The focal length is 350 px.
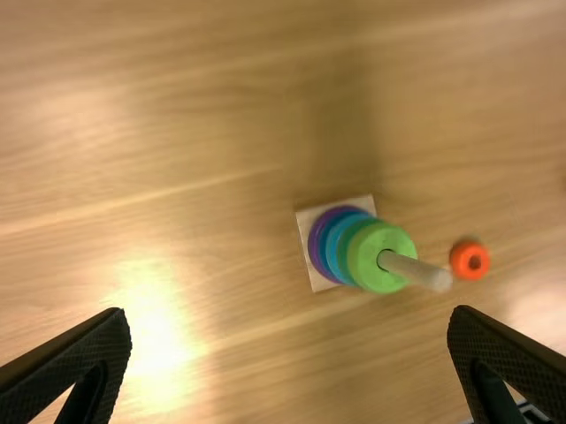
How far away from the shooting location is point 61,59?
314 mm

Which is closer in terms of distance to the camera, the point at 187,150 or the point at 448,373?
the point at 187,150

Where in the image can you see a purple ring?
(313, 244)

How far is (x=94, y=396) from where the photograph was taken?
0.224ft

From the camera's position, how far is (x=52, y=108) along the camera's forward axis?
315 mm

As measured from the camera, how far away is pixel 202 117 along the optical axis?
0.34 meters

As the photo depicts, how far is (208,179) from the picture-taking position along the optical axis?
1.128 feet

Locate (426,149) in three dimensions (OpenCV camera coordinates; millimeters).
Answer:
(158, -68, 387)

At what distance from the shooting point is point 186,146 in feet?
1.11

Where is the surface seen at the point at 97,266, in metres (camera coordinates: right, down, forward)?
(-0.180, 0.053, 0.328)

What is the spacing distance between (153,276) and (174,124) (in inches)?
5.87

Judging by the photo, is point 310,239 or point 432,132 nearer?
point 310,239

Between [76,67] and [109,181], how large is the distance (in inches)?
4.28

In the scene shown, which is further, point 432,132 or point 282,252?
point 432,132

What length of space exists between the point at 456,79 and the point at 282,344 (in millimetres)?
353

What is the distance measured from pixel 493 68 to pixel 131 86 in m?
0.40

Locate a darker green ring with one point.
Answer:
[350,259]

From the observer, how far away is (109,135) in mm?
325

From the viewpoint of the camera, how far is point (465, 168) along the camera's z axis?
0.40 m
